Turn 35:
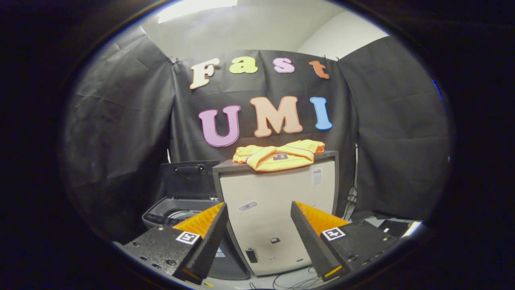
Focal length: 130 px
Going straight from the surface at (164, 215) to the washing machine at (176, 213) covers 7.9 cm.
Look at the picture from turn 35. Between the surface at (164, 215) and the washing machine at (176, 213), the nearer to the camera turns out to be the surface at (164, 215).
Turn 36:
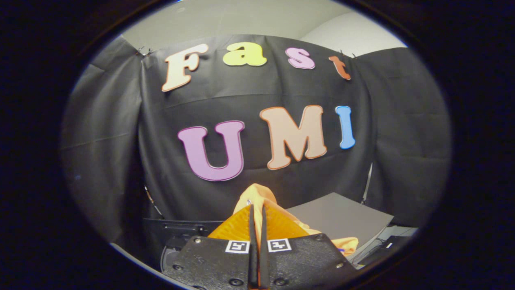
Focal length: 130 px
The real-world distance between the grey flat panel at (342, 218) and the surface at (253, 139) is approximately 48.9 cm.
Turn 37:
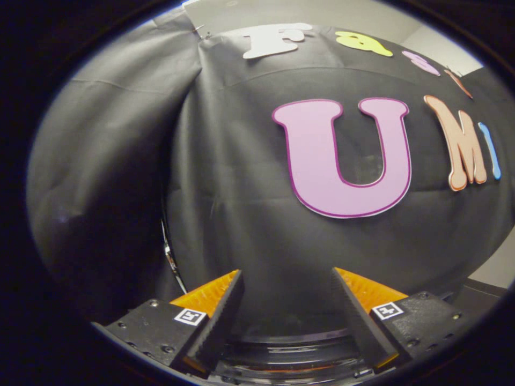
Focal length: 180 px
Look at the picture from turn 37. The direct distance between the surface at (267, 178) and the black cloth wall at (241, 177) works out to 5.9 cm.
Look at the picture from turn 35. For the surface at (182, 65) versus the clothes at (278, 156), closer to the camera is the clothes at (278, 156).
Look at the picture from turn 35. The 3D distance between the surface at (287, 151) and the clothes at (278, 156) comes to 3.5 cm.
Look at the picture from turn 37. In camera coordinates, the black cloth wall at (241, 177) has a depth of 38.1 cm.
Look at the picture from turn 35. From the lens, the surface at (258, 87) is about 85.8 cm away.
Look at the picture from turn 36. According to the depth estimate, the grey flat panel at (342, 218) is 27.6 cm from the camera.
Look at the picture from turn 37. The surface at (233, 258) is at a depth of 35.4 cm.
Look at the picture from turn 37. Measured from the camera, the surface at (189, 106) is 33.4 cm away.
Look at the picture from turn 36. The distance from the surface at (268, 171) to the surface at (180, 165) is 43.4 cm.
